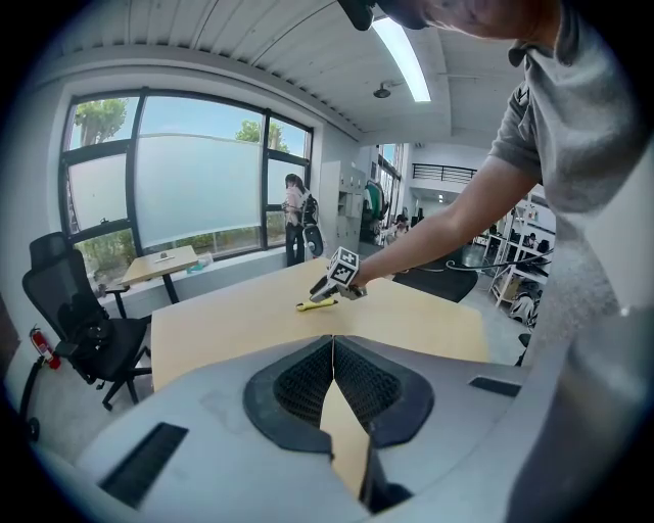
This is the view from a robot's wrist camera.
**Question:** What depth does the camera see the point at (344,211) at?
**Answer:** 9.1 ft.

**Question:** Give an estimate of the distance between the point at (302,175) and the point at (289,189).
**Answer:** 3.1 ft.

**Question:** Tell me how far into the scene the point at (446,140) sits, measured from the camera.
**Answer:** 6.8 ft.

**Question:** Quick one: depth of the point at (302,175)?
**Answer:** 8.7 ft.

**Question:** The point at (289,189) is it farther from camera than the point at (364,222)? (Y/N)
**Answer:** N.

